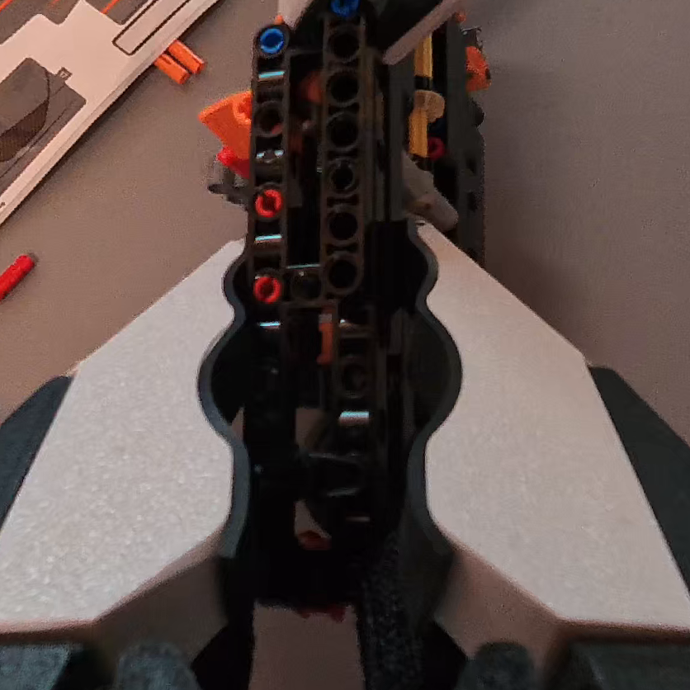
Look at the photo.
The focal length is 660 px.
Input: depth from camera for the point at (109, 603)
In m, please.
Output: 0.065 metres
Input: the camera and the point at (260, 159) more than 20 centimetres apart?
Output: No
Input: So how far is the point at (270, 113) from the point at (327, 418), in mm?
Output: 57 millimetres
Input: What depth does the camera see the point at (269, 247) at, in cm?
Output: 11.7 centimetres
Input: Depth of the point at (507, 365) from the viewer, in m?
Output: 0.095 metres
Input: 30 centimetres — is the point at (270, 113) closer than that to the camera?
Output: Yes
